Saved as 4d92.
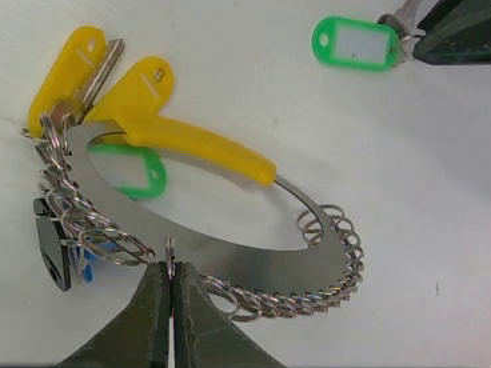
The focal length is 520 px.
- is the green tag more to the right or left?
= right
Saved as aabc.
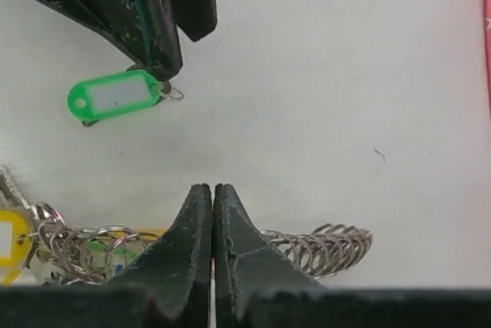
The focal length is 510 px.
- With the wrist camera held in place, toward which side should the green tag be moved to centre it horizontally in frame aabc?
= right
